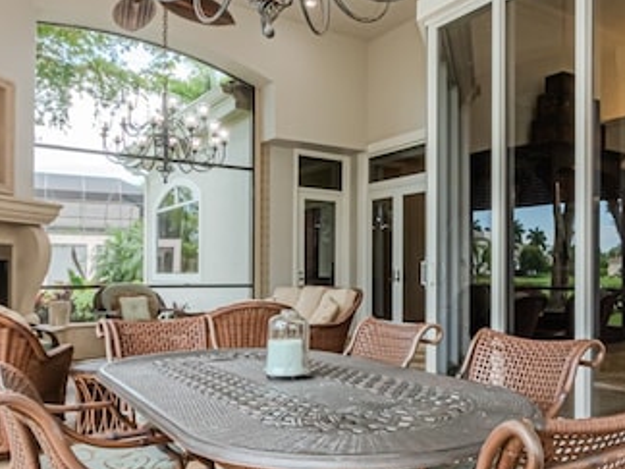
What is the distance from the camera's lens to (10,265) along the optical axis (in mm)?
6850

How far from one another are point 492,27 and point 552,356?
2.99 metres

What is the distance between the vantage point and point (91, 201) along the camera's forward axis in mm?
8073

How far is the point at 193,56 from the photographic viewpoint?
8.52 metres

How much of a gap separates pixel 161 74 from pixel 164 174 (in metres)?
1.70

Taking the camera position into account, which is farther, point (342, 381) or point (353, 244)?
point (353, 244)

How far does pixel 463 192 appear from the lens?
15.0 feet

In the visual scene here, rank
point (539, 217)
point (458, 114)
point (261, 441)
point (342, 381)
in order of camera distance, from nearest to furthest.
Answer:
1. point (261, 441)
2. point (342, 381)
3. point (539, 217)
4. point (458, 114)

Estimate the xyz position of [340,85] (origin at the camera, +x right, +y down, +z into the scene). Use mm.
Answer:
(464, -2136, 8801)

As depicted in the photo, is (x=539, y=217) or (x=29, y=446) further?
(x=539, y=217)

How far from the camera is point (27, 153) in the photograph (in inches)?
274

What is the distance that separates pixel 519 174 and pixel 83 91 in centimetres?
599

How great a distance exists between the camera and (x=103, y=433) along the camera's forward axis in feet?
10.1

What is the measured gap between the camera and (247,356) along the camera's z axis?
2.59m

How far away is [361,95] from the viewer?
8.92 m

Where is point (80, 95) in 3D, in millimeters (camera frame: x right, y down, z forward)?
(-2779, -1687, 8078)

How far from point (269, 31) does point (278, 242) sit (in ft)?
19.1

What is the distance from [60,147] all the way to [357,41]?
13.9 ft

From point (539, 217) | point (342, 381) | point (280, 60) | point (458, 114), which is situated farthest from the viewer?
point (280, 60)

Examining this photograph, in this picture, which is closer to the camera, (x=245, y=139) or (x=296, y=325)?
(x=296, y=325)

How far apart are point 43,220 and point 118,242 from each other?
1469 mm

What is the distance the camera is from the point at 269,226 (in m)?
8.66

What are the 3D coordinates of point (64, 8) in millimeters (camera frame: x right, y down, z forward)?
(-2661, -2480, 7354)
